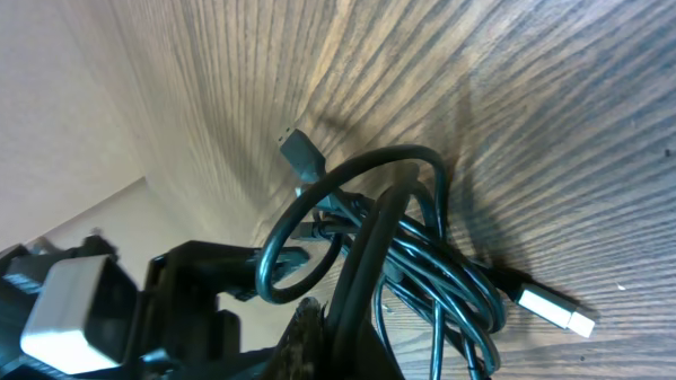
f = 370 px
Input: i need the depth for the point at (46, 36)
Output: around 47.4 cm
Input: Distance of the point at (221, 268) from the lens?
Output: around 23.2 cm
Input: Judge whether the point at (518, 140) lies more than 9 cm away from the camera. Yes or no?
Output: yes
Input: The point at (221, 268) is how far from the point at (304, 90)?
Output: around 12.4 cm
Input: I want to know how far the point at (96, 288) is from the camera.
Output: around 16.5 cm
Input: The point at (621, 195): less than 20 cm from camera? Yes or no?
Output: yes
